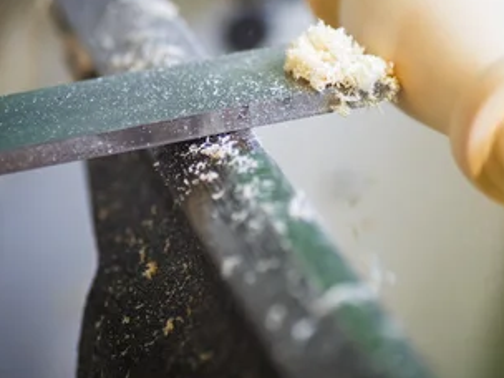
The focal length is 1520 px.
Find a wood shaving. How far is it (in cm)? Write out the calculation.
Pixel: (340, 65)
Opposite edges: (290, 45), (398, 90)
Size in the image = sqrt((398 - 290)^2 + (90 - 45)^2) = 117 px
True size ≈ 2.9 cm
Distance from the camera = focal length * true size / size in the image = 1520 * 2.9 / 117 = 37.7 cm
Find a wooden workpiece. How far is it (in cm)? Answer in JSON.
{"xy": [453, 42], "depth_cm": 36.4}
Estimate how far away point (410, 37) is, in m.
0.376
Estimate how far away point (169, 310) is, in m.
0.368
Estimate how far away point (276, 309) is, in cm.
32.2
